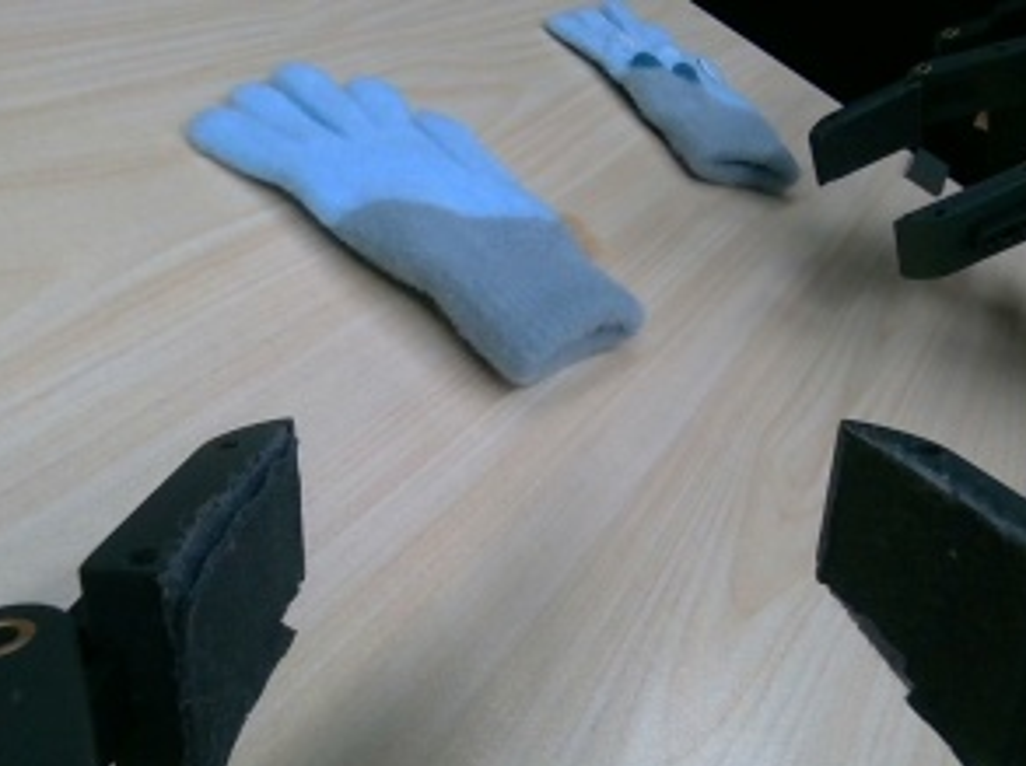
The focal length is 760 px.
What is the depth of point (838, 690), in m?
0.17
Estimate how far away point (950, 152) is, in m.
0.44
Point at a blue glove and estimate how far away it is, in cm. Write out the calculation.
Position in the image: (379, 166)
Endpoints: (259, 84), (610, 345)
Size in pixels = √((610 - 259)² + (345 - 84)²) = 437 px
Physical size ≈ 13.2 cm
Distance = focal length · physical size / size in pixels = 760 · 13.2 / 437 = 23.0 cm
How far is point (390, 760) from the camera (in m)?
0.13
